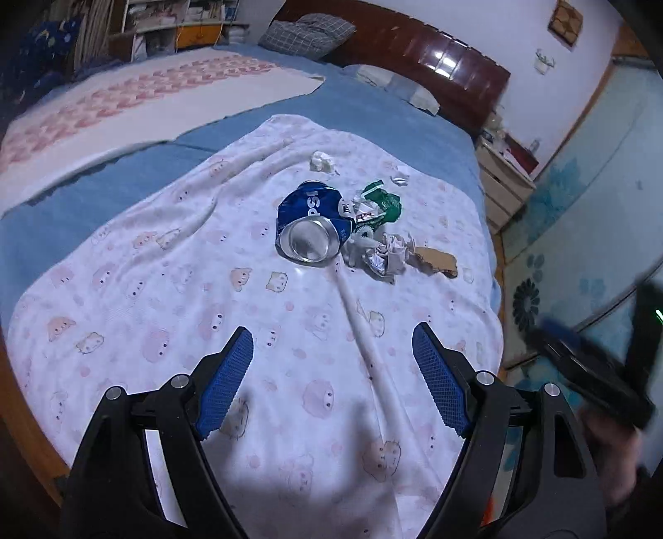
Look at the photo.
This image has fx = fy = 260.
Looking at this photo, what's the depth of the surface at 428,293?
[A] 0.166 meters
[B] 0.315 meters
[B]
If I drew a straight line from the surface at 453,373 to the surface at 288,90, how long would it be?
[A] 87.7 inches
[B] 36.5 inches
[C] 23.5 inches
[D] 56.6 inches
[B]
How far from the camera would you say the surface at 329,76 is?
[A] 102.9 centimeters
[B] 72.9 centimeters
[A]
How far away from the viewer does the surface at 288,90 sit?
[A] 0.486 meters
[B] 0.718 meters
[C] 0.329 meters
[B]
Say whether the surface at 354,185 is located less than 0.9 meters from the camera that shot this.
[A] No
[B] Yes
[B]
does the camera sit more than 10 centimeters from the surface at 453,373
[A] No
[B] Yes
[A]
